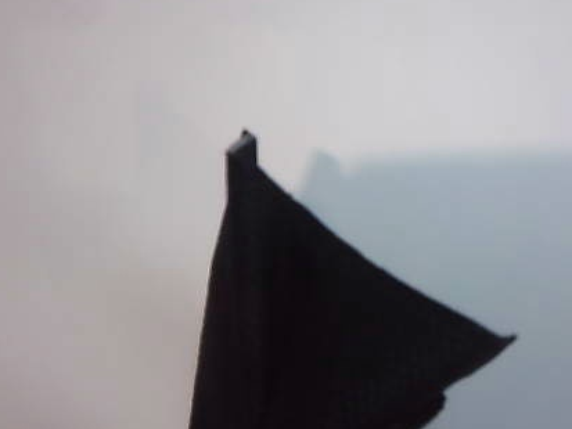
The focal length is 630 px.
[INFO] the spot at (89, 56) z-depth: 0.17 m
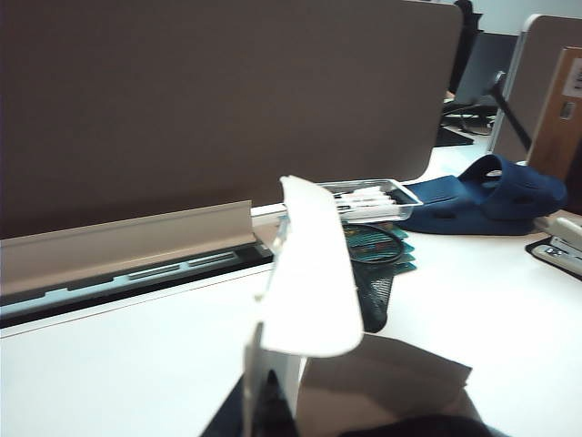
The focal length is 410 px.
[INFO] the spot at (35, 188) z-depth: 0.51 m
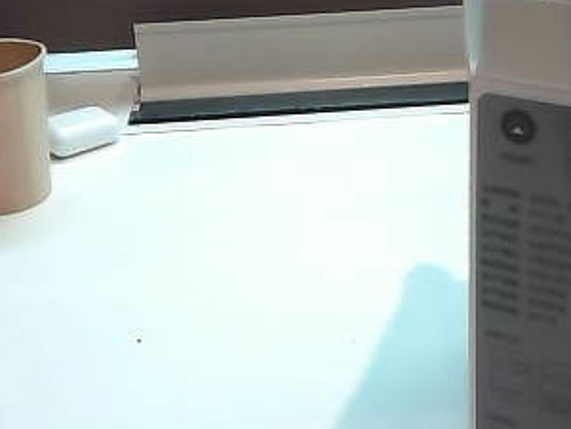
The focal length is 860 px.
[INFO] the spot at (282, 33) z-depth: 0.73 m
